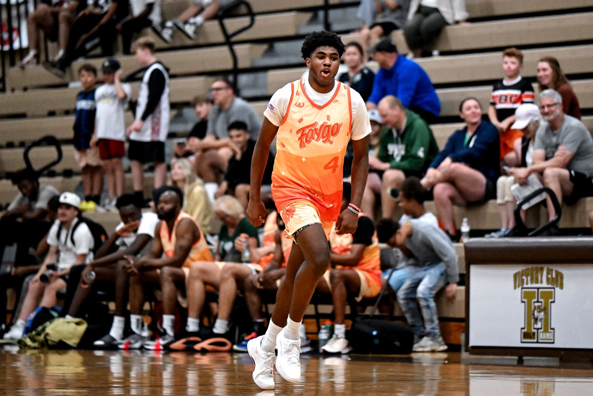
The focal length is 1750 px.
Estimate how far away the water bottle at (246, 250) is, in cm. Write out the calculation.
Endpoints: (246, 236), (246, 262)
Physical span ≈ 26.1 cm
Apparent span = 262 − 236 = 26 px
Distance from the camera = focal length × physical span / apparent span = 1750 × 26.1 / 26 = 1756.7 cm
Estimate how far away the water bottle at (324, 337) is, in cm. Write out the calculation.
Endpoints: (330, 323), (318, 348)
Physical span ≈ 24.5 cm
Apparent span = √((330 − 318)² + (348 − 323)²) = 28 px
Distance from the camera = focal length × physical span / apparent span = 1750 × 24.5 / 28 = 1531.2 cm
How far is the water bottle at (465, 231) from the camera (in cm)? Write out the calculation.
Endpoints: (464, 217), (464, 242)
Physical span ≈ 24.0 cm
Apparent span = 242 − 217 = 25 px
Distance from the camera = focal length × physical span / apparent span = 1750 × 24.0 / 25 = 1680.0 cm
